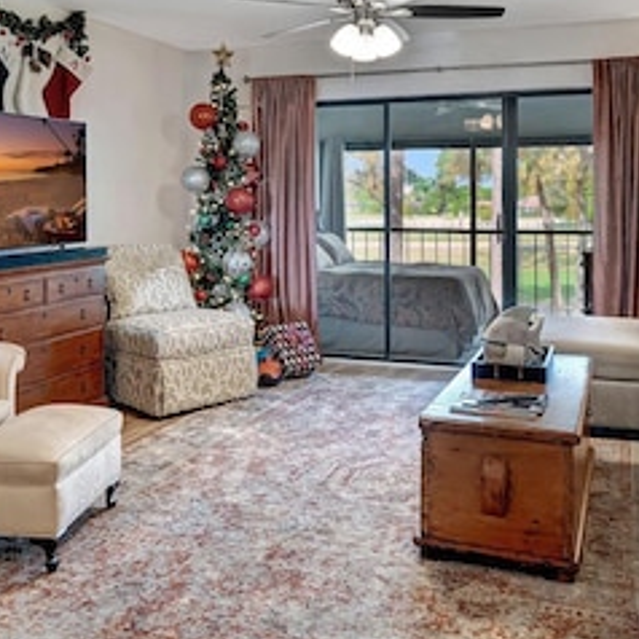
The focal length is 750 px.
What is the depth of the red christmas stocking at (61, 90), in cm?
492.2
